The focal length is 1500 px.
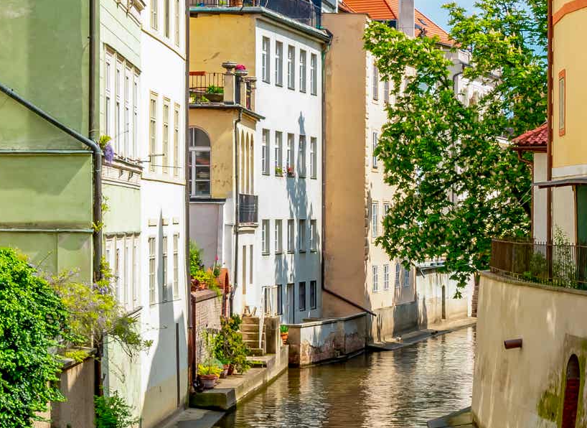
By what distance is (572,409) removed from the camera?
86.5 feet

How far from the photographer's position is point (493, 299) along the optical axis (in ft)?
114

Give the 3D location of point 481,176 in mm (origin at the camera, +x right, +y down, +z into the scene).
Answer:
(6263, -1257, 49923)

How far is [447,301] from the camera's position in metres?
77.7

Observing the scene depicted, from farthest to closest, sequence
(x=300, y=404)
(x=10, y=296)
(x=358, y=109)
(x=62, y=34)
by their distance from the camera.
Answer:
(x=358, y=109), (x=300, y=404), (x=62, y=34), (x=10, y=296)

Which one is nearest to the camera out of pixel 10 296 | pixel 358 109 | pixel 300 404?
pixel 10 296

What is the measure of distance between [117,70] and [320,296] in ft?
115

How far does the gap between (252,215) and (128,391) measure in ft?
75.1

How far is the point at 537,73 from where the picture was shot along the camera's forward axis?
48061 mm

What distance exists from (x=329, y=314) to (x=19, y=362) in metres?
47.5

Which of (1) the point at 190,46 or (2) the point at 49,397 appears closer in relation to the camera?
(2) the point at 49,397

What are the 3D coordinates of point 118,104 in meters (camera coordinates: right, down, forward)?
(-3.32, -2.07, 28.44)

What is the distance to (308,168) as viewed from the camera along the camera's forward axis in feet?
200

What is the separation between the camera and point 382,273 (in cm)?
6622

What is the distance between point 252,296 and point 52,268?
1069 inches

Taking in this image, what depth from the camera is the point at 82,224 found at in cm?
2546

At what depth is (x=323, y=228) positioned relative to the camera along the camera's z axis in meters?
63.3

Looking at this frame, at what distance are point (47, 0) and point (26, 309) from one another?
10897mm

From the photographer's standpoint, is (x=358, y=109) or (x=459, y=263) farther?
(x=358, y=109)

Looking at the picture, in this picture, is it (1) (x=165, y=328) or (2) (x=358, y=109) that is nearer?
(1) (x=165, y=328)

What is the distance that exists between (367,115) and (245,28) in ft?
36.3

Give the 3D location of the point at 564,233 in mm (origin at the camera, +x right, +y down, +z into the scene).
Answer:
(6082, 426, 33525)

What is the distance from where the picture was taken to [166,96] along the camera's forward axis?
35478 mm
